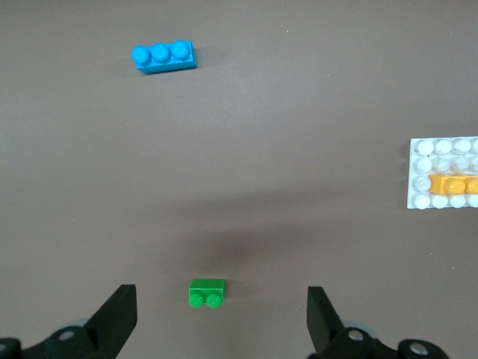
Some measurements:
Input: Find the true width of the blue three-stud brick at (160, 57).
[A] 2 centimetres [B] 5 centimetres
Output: B
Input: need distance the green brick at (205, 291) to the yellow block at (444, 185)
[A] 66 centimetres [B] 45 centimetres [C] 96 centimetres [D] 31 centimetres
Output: B
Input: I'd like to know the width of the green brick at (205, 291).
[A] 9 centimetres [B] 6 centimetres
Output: B
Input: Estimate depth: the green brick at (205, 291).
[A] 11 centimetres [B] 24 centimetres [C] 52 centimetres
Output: C
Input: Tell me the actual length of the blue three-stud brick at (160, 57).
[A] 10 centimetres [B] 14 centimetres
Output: A
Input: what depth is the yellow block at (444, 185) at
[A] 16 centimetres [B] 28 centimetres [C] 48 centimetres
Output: C
